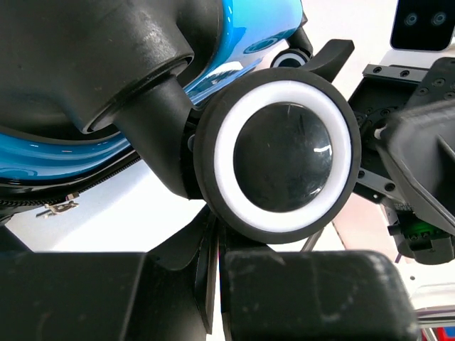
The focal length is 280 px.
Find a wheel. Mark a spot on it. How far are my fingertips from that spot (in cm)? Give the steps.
Where the fingertips would meet: at (215, 205), depth: about 14.9 cm
Wheel: at (277, 138), depth: about 8.7 cm
Forward = object depth - fingertip depth = 8.7 - 14.9 = -6.2 cm
Right of the fingertips: about 2.2 cm
Down from the fingertips: about -2.7 cm
Total distance = sqrt(forward^2 + right^2 + down^2) = sqrt((-6.2)^2 + 2.2^2 + (-2.7)^2) = 7.1 cm
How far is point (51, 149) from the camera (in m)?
0.106
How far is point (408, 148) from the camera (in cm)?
10.5
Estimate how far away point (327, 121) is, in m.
0.088
